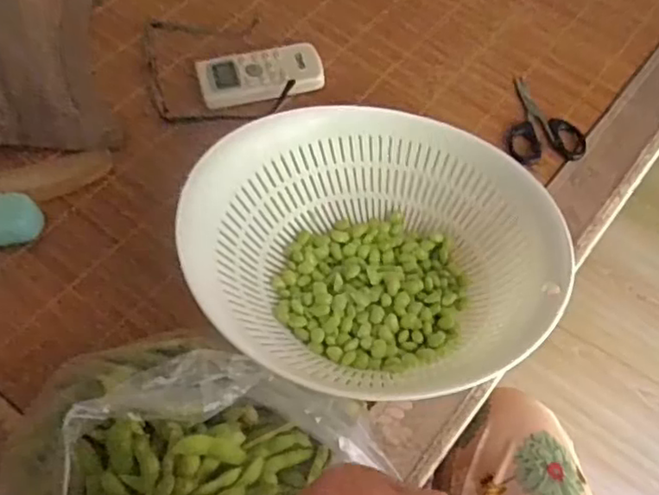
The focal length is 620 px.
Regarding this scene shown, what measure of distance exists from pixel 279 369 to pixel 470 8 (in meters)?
0.53

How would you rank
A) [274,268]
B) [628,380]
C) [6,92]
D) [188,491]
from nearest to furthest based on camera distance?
[188,491] < [274,268] < [6,92] < [628,380]

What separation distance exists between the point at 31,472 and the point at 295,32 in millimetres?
518

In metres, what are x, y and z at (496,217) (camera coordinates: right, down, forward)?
(0.143, -0.026, 0.518)

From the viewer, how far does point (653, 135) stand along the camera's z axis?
620 millimetres

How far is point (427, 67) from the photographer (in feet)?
2.28

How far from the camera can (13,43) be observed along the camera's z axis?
65.4cm

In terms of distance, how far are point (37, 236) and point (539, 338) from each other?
444 millimetres

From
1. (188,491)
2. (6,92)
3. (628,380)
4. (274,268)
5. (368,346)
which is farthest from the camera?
(628,380)

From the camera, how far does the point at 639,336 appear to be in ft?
3.38

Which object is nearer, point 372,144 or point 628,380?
point 372,144

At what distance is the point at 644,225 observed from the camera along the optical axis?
43.89 inches

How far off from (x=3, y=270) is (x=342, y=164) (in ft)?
0.99

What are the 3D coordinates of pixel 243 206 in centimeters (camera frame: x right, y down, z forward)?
(-6.7, -3.1, 52.6)

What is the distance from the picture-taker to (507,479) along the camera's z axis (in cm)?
48.8

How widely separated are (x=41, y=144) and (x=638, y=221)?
38.56 inches

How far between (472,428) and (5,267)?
1.405ft

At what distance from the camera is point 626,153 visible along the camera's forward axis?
1.999 feet

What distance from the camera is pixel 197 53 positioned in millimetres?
716

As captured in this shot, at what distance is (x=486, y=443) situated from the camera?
0.51 m

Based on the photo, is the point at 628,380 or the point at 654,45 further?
the point at 628,380

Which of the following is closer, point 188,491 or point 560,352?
point 188,491

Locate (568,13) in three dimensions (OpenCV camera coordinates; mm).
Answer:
(283, -274, 729)
